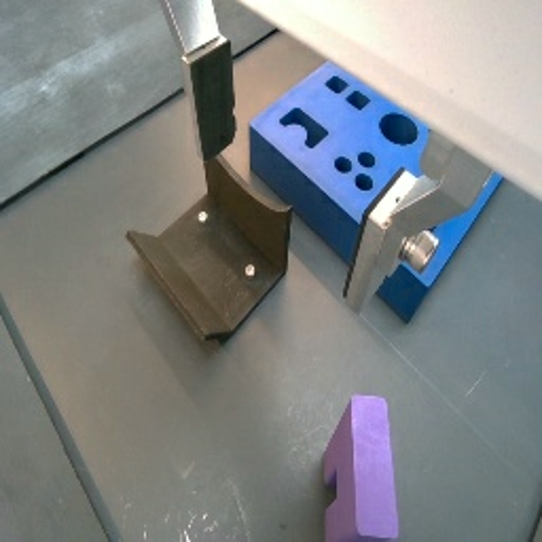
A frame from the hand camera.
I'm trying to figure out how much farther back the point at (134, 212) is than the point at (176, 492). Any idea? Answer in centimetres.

12.4 centimeters

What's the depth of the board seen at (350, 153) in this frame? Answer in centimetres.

35.1 centimeters

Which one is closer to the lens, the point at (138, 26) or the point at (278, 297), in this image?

The point at (278, 297)

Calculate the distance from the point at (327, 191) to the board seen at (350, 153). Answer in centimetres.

5.1 centimeters

